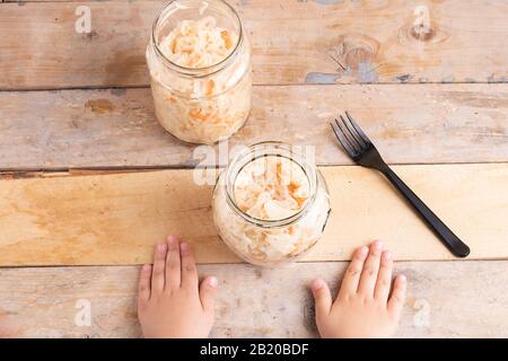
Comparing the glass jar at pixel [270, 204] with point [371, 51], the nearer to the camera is the glass jar at pixel [270, 204].
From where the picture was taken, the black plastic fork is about 103 cm away.
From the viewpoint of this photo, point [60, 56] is 107 cm away.
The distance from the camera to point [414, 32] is 108 cm.
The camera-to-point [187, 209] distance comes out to 103 cm.
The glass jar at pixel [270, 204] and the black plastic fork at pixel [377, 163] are 15 cm apart.
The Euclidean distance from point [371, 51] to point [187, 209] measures 24 cm.
